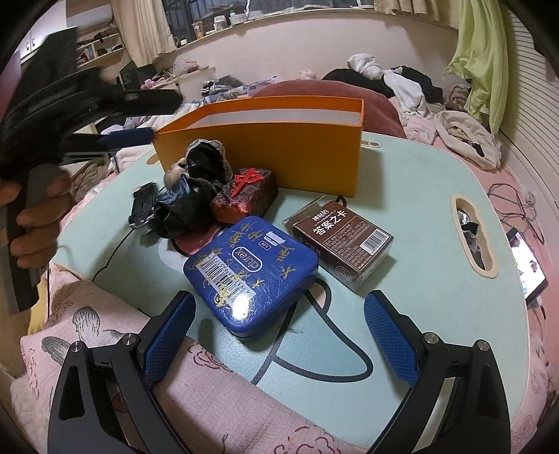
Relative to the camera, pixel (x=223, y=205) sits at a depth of 159 mm.
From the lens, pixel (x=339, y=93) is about 328 mm away.
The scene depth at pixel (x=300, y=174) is 188 mm.
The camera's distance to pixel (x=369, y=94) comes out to 320 mm.
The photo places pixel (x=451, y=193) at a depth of 176 mm.
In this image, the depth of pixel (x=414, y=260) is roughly 136 mm.
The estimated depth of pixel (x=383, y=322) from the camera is 87 mm.
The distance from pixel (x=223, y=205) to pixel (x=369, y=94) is 363 mm.
